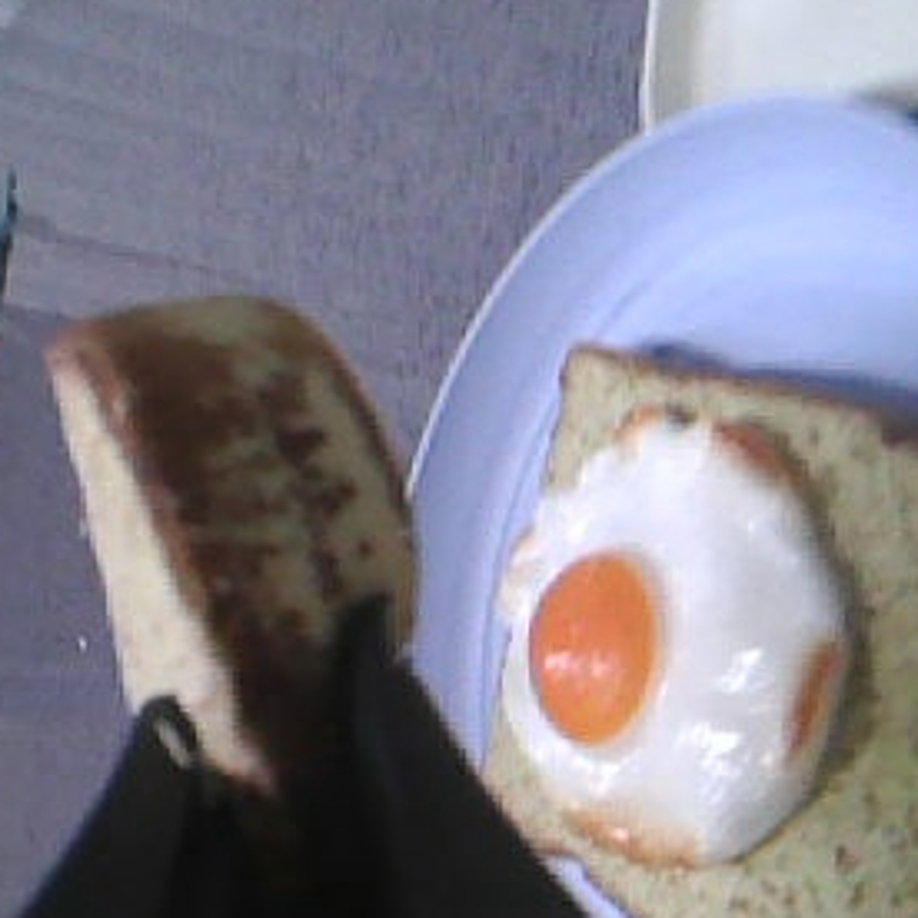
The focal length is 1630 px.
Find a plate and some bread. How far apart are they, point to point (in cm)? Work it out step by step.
Plate: pixel (806, 237), depth: about 32.2 cm
Bread: pixel (221, 427), depth: about 11.3 cm
Difference in the image plane: about 11.4 cm
Depth difference = 32.2 - 11.3 = 20.9 cm
Total distance = sqrt(difference in the image plane^2 + depth difference^2) = sqrt(11.4^2 + 20.9^2) = 23.8 cm
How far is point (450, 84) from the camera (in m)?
0.510
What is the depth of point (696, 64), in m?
0.385
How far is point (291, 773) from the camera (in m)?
0.098
